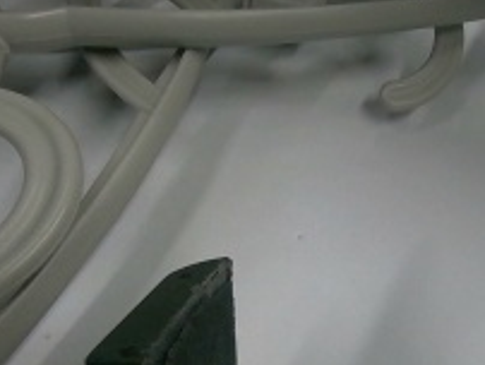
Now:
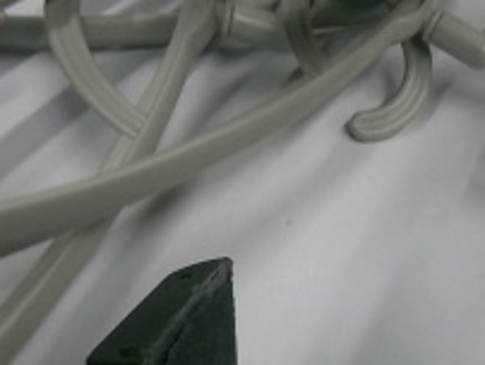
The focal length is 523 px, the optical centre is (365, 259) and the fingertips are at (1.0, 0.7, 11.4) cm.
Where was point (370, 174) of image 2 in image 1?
[390, 156]
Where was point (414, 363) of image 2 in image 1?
[424, 364]
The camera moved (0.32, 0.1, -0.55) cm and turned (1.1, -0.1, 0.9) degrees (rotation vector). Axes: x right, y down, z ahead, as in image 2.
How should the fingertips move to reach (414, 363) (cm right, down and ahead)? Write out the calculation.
In image 1: (424, 364)
Lens distortion: small
Without the rotation = (424, 364) rotated by (-1.1, 0.1, -0.9) degrees = (427, 374)
Shift in x = 427 - 414 = 13 px
Pixels from centre = 427 - 365 = 62 px
Depth = (focal length * move right - pixels from centre * move ahead) / shift = (523 * 0.32 - 62 * (-0.55)) / 13 = (167.36 - (-34.1)) / 13 = 201.46 / 13 = 15.5 cm
Right of the camera = (x - centre x) * depth / focal length = (414 - 365) * 15.5 / 523 = 1.5 cm
Down from the camera = (y - centre y) * depth / focal length = (363 - 259) * 15.5 / 523 = 3.1 cm
Offset = (right, down, depth) - fingertips = (1.5, 3.1, 15.5) - (1.0, 0.7, 11.4) = (0.5, 2.4, 4.1) cm
Between the fingers? no
